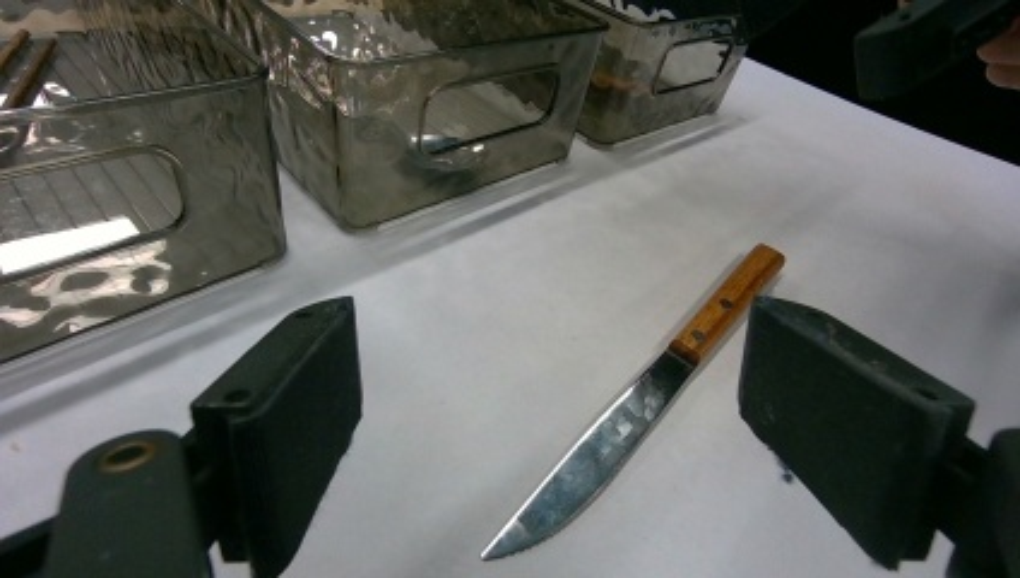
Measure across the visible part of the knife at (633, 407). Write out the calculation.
Physical span ≈ 1.5 cm
Endpoints: (620, 396), (652, 424)
Apparent span = sqrt((652 - 620)^2 + (424 - 396)^2) = 43 px
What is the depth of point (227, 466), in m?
0.064
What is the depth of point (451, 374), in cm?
18.5
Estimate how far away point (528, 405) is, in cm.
18.1
